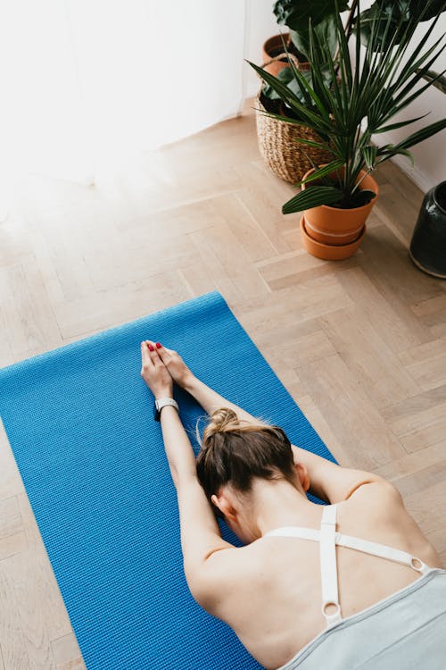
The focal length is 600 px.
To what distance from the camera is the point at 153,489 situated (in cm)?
180

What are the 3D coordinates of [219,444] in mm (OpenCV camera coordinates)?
(-7, 258, 1420)

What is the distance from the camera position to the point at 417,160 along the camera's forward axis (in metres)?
2.64

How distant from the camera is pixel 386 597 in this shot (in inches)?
46.2

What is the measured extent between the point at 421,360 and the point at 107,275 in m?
1.22

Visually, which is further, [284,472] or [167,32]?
[167,32]

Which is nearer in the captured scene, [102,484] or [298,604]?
[298,604]

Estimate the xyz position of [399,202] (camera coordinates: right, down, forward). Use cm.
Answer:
(76, -57, 261)

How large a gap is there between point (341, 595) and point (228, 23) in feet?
7.72

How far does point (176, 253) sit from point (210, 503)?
3.76ft

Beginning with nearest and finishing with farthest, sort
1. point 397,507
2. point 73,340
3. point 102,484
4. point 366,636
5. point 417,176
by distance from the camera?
point 366,636, point 397,507, point 102,484, point 73,340, point 417,176

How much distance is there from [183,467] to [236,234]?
3.64ft

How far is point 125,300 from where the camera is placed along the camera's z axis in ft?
7.47

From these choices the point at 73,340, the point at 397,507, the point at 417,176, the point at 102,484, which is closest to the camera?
the point at 397,507

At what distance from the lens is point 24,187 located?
2650mm

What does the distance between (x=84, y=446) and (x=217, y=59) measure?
1830mm

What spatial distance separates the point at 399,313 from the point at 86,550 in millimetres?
1374

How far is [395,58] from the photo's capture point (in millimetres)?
1793

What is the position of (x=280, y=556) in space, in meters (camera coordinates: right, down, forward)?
(0.12, 0.46, 1.25)

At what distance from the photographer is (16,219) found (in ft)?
8.32

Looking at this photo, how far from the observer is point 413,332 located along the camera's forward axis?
2.21 meters

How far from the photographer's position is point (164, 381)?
196cm

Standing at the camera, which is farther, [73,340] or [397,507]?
[73,340]
